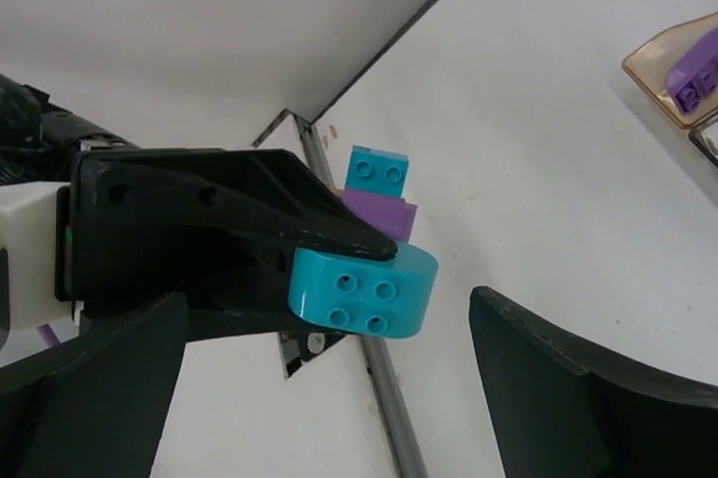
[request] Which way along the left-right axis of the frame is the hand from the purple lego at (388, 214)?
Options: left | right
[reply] left
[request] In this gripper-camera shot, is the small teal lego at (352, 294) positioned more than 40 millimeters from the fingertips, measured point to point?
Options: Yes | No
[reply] Yes
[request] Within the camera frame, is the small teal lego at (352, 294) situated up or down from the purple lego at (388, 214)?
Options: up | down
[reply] down
